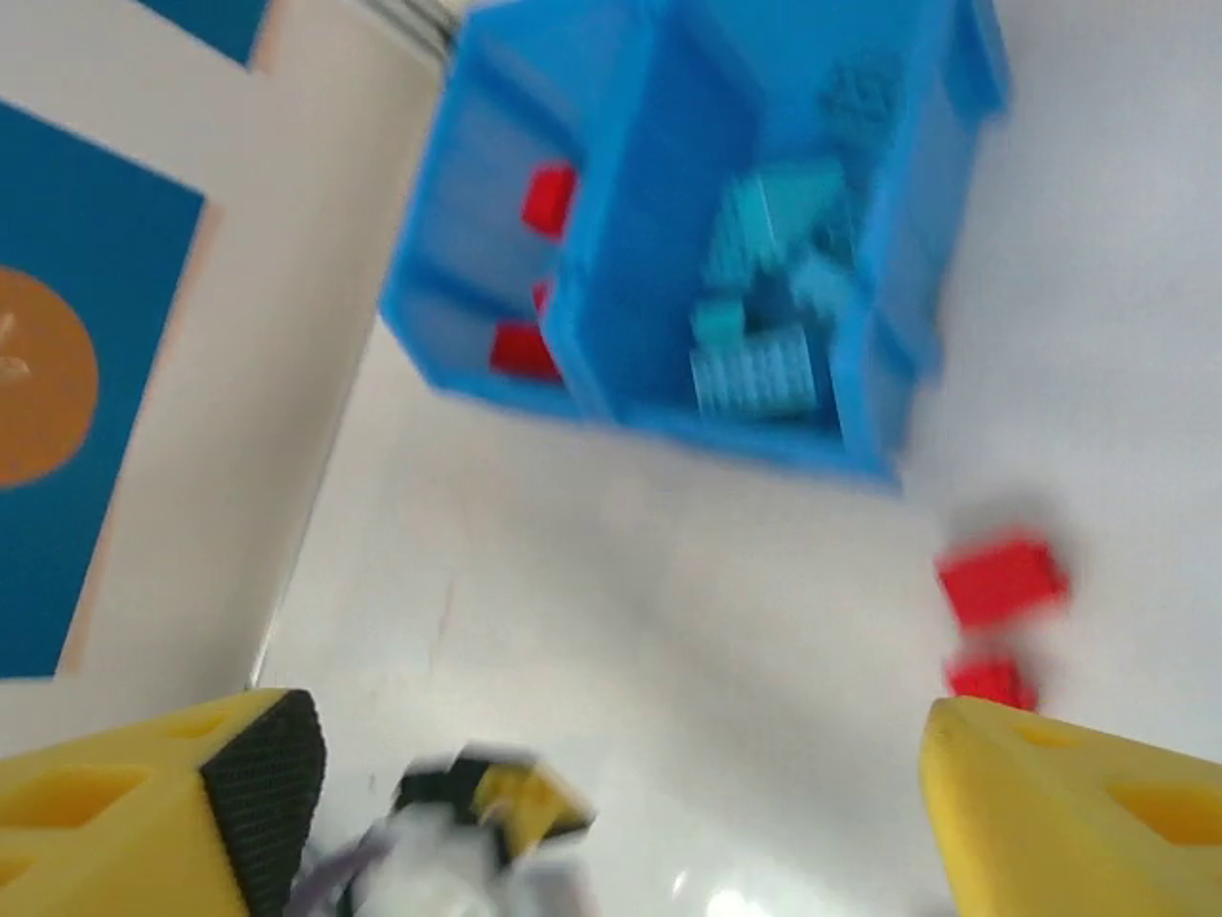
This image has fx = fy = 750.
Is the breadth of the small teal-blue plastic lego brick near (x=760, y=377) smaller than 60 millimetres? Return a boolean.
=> true
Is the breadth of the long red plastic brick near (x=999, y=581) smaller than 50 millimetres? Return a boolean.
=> true
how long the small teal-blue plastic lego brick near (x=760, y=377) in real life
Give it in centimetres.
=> 6.2 centimetres
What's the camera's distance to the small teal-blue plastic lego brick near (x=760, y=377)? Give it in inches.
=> 14.5 inches
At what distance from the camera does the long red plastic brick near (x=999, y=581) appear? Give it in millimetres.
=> 304 millimetres
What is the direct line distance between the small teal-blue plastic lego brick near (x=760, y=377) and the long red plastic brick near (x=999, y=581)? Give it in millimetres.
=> 139 millimetres
